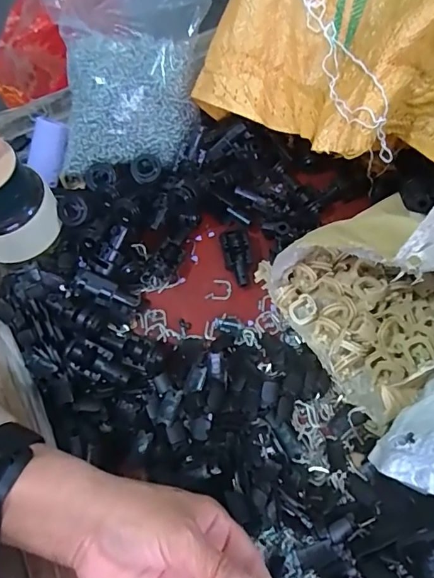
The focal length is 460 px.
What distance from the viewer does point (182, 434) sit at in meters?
0.36

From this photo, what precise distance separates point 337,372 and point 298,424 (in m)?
0.05

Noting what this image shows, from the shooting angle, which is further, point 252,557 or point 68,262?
point 68,262

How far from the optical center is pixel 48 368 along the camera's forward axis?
0.38 m

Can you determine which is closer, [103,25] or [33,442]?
[33,442]

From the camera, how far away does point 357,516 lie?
0.33 m

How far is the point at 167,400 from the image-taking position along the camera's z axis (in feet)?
1.21

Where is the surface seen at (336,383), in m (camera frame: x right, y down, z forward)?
(0.093, 0.073, 0.365)

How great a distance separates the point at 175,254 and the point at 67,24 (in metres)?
0.22

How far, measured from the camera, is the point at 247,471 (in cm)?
33.9

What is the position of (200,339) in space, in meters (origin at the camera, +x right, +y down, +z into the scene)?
(-0.013, 0.042, 0.400)

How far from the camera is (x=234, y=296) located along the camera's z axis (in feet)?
1.37

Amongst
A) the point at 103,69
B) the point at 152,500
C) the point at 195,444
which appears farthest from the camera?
the point at 103,69

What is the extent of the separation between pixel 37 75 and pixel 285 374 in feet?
2.15

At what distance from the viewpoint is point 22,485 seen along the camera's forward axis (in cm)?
27.7

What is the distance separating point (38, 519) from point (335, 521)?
7.43 inches

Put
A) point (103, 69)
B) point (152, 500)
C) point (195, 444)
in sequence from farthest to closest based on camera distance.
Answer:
point (103, 69) → point (195, 444) → point (152, 500)

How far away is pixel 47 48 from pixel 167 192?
47.2 cm

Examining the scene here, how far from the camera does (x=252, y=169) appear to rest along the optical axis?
45.9 centimetres

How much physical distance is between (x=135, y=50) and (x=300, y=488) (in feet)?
1.26

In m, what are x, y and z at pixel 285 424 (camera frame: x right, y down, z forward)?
(0.052, 0.102, 0.358)

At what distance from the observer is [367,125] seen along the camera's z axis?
1.082 feet

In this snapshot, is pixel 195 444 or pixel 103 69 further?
pixel 103 69
